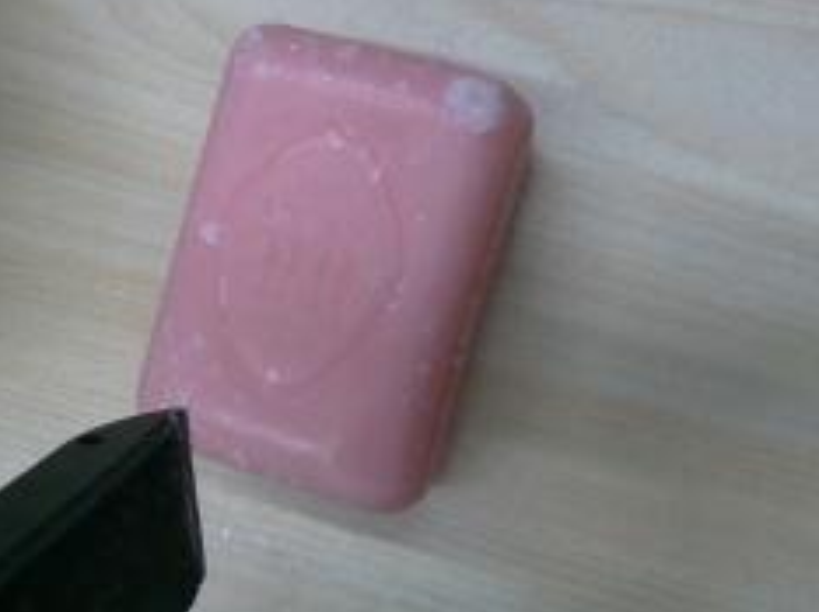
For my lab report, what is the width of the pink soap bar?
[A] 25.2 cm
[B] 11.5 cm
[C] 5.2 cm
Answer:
C
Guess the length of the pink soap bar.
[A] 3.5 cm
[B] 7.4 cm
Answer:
B
